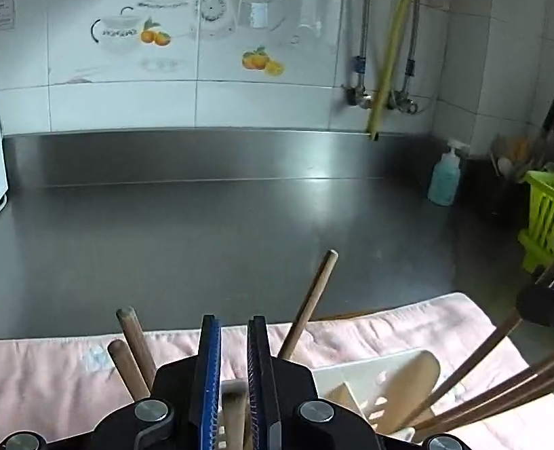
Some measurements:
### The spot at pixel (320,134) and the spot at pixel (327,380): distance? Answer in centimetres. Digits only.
81.7

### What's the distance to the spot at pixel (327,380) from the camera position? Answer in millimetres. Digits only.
274

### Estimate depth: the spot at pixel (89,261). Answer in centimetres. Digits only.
61.2

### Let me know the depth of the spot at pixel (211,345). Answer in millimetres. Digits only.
110

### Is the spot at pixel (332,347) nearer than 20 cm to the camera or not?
No

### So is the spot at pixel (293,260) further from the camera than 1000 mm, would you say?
No

